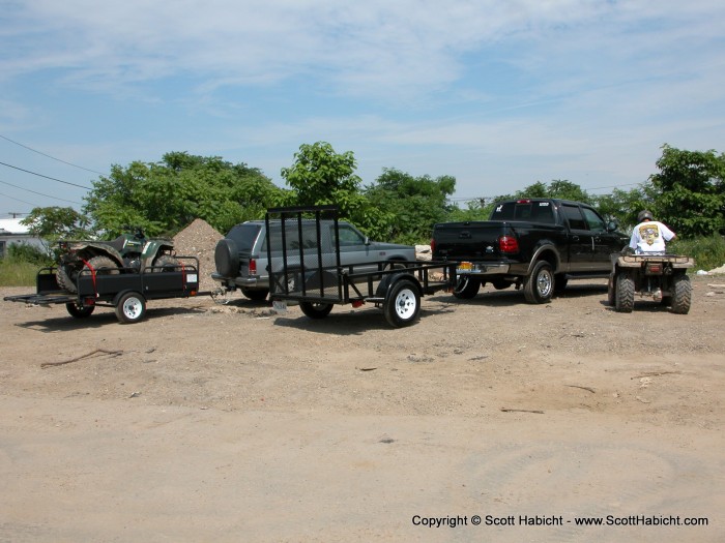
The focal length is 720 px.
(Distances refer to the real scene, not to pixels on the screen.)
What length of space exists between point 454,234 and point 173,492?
9256mm

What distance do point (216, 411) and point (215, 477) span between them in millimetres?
1883

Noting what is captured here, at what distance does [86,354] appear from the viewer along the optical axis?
10.1 meters

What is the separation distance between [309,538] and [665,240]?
10.3 metres

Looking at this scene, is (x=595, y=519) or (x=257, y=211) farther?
(x=257, y=211)

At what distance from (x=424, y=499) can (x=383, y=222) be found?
59.7 ft

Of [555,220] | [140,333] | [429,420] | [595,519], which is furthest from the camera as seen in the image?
[555,220]

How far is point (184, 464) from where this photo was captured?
559 centimetres

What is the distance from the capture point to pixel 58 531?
4480mm

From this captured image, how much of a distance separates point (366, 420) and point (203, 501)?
6.88 feet

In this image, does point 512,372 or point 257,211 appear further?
point 257,211

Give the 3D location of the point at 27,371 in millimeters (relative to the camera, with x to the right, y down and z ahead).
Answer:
(-4314, 1294, 9328)

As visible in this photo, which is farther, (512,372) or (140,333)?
(140,333)

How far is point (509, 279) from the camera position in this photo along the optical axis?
13594mm

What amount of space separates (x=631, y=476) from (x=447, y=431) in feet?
5.29

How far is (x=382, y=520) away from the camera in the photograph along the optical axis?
4.46 metres

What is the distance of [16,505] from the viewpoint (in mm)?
4922

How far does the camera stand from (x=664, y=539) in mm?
4172

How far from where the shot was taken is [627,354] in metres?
8.94

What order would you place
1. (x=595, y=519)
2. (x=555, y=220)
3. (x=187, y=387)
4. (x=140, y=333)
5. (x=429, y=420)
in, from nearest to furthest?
1. (x=595, y=519)
2. (x=429, y=420)
3. (x=187, y=387)
4. (x=140, y=333)
5. (x=555, y=220)

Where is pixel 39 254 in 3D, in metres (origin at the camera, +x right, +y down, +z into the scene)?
(-15.02, -0.77, 33.72)

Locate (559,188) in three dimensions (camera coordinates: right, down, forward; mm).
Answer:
(8775, -3685, 32219)

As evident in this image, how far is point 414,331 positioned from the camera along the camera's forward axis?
429 inches
